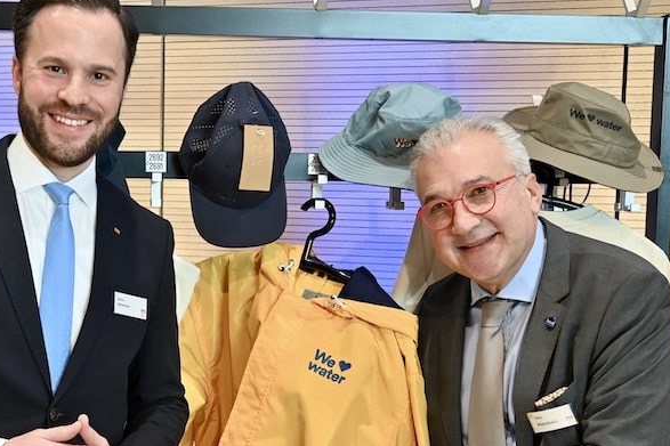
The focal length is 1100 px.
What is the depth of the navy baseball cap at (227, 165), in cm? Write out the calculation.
Opposite edges: (234, 82), (234, 248)
Physical size ~ 28.6 cm
Apparent size = 248 - 82 = 166 px
Depth = focal length * physical size / apparent size = 1100 * 28.6 / 166 = 189.5 cm
